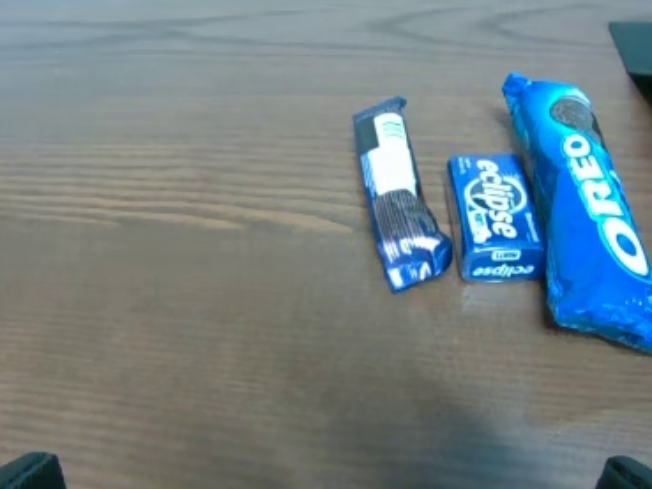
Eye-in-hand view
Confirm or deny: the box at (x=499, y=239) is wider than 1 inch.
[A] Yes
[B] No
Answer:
[A] Yes
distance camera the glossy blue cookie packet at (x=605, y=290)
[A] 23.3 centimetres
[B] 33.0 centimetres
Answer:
[A] 23.3 centimetres
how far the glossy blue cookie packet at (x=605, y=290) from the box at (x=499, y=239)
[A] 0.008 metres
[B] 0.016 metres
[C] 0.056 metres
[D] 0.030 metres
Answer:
[C] 0.056 metres
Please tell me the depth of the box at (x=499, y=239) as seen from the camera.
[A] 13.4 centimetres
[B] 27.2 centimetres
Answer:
[B] 27.2 centimetres
